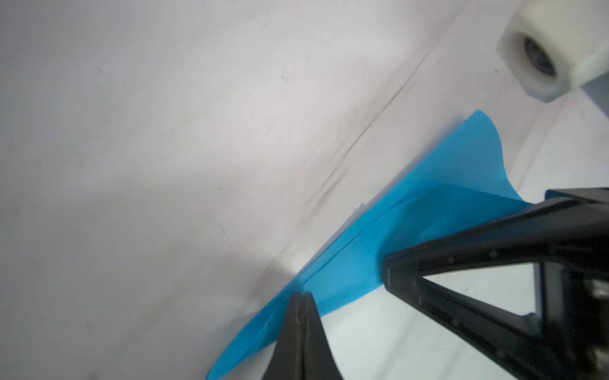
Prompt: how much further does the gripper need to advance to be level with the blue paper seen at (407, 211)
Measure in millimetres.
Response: Approx. 38mm

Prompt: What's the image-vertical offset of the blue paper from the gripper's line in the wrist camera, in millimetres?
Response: Up 22mm

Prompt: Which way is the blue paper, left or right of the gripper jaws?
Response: Right

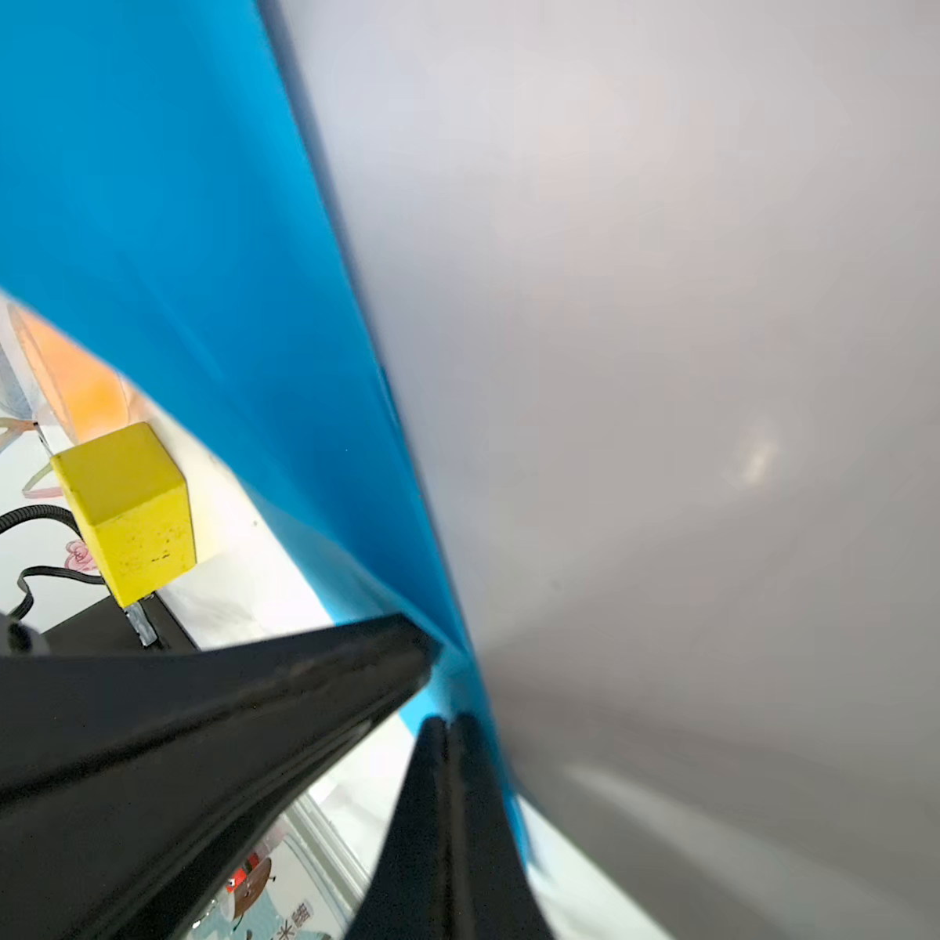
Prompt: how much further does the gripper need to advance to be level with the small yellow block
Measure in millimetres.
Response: Approx. 84mm

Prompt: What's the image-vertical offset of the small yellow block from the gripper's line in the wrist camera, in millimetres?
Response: Up 3mm

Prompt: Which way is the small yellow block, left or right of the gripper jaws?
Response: Left

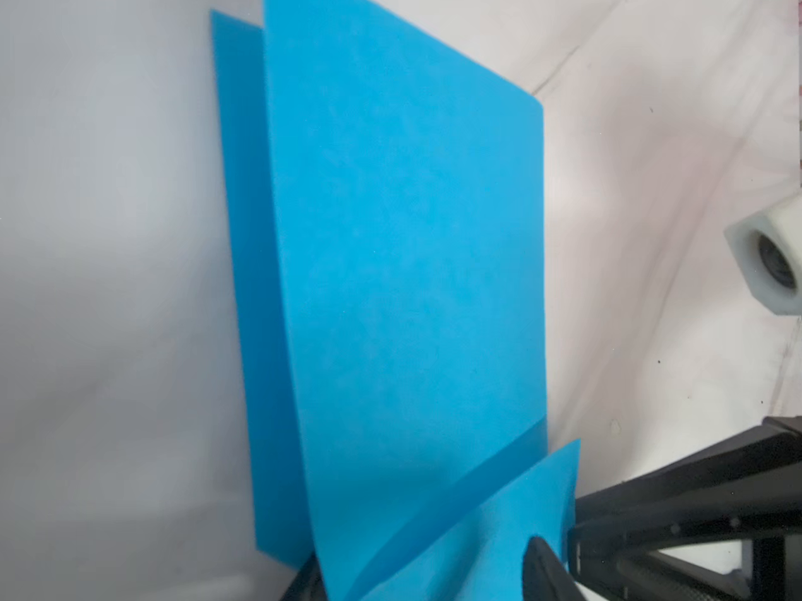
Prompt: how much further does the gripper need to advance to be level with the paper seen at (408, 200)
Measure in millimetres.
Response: Approx. 31mm

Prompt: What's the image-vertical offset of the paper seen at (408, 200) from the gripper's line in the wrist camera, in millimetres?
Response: Up 69mm

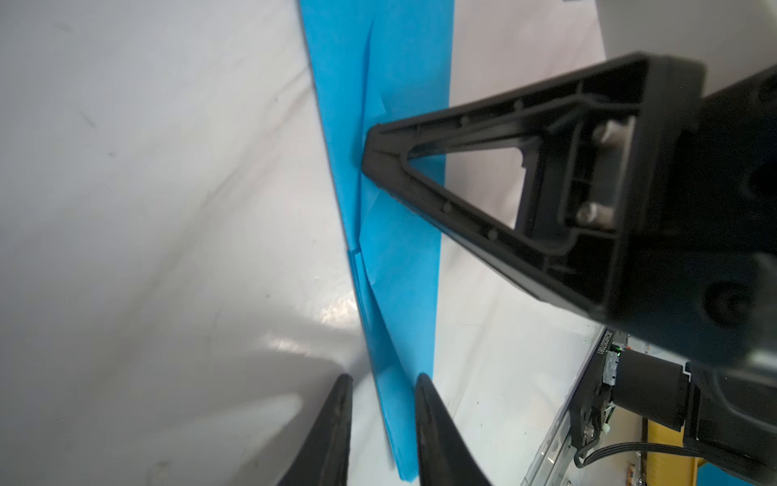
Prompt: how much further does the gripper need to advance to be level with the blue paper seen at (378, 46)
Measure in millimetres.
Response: Approx. 52mm

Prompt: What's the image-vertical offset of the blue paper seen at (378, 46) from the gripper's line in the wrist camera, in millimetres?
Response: Up 101mm

